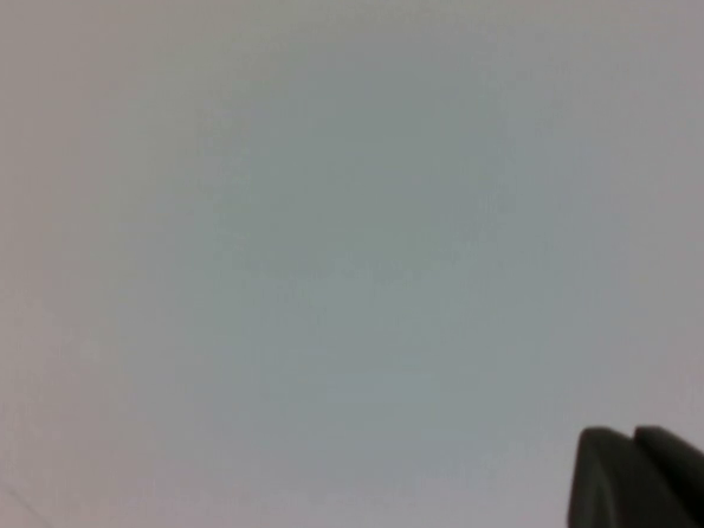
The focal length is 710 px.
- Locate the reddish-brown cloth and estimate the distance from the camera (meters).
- This photo doesn't show any reddish-brown cloth.
